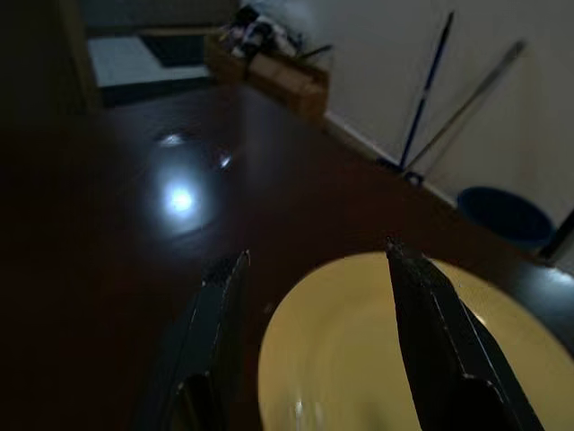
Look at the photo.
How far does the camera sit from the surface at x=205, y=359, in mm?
66 mm
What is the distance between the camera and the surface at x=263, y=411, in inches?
7.9 in
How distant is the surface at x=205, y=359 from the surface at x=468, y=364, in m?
0.048 m
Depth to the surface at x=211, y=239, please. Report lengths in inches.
13.4 in
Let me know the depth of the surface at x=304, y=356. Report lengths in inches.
9.1 in
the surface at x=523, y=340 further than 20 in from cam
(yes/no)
no
